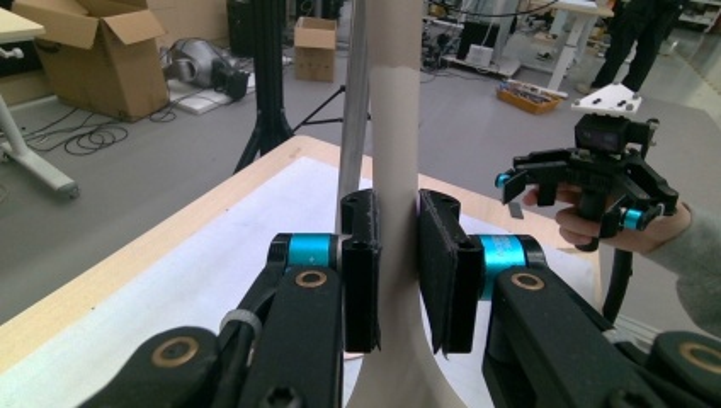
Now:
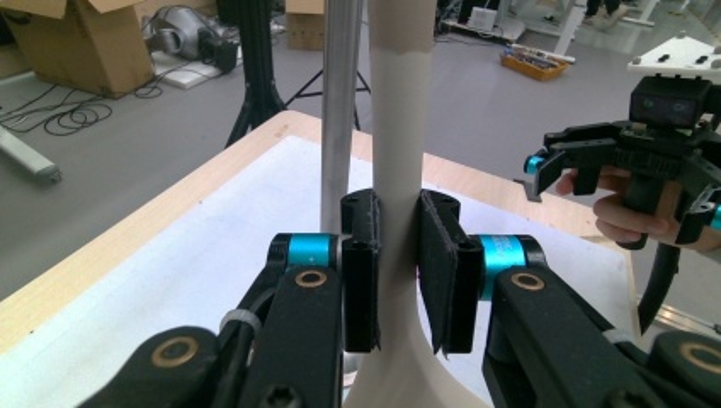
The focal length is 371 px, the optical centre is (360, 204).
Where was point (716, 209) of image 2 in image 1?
[627, 212]
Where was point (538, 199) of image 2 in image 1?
[520, 216]
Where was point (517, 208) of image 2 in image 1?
[502, 223]
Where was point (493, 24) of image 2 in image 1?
[490, 61]
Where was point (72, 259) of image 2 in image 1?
[119, 254]
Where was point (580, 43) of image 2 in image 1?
[572, 80]
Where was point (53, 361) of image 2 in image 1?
[112, 331]
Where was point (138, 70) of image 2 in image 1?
[154, 96]
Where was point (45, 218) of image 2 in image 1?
[62, 231]
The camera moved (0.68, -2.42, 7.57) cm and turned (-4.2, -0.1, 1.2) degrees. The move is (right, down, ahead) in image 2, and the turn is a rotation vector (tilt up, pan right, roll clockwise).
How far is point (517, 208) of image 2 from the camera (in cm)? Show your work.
In image 1: (502, 223)
Lens distortion: small
With the camera's turn undone = (502, 223) rotated by (4.2, 0.1, -1.2) degrees = (503, 193)
Shift in y = 193 - 208 = -15 px
Pixels from centre = 193 - 204 = -11 px
Depth = (focal length * move down - pixels from centre * move ahead) / shift = (371 * (-2.42) - (-11) * 7.57) / (-15) = (-897.82 - (-83.27)) / (-15) = -814.55 / (-15) = 54.3 cm
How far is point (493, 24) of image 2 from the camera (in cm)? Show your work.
In image 1: (490, 61)
Lens distortion: small
With the camera's turn undone = (490, 61) rotated by (4.2, 0.1, -1.2) degrees = (492, 26)
Shift in y = 26 - 24 = 2 px, too small to triangulate
Depth: about 321.2 cm
